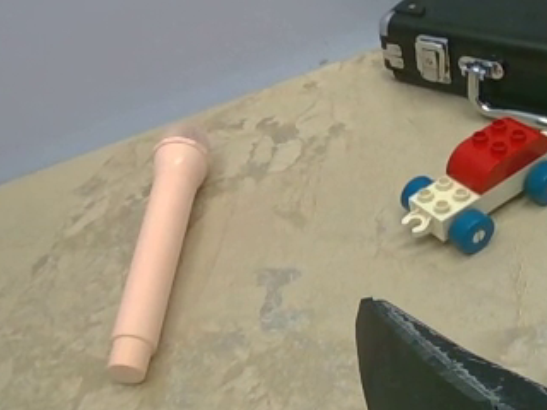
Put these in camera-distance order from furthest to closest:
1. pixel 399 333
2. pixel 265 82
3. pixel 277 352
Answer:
pixel 265 82 → pixel 277 352 → pixel 399 333

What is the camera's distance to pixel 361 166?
1.754 ft

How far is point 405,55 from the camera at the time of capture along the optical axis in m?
0.575

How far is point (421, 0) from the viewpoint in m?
0.580

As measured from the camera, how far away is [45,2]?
592 millimetres

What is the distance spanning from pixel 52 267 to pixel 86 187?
4.00 inches

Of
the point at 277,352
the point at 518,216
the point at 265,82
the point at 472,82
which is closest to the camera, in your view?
the point at 277,352

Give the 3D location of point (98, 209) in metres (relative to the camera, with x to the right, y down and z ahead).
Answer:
(-0.155, 0.004, 0.576)

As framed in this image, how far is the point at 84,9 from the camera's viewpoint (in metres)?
0.605

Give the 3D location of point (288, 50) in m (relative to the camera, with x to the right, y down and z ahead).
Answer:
(0.013, -0.156, 0.677)

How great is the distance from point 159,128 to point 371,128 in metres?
0.211

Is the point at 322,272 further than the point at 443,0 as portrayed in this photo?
No

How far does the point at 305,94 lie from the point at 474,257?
0.830ft

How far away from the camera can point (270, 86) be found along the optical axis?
0.659 metres

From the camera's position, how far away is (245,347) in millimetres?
428

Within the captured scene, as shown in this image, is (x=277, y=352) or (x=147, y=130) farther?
(x=147, y=130)

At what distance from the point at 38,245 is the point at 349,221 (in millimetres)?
266

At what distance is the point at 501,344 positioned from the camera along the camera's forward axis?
39.0 cm

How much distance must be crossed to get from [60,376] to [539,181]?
34.2 cm

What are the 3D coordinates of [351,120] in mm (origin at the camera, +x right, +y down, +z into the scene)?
(65, -73, 584)

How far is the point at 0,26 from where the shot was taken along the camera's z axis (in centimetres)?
59.4

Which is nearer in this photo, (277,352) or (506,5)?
(277,352)

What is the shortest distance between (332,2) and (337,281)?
1.068ft
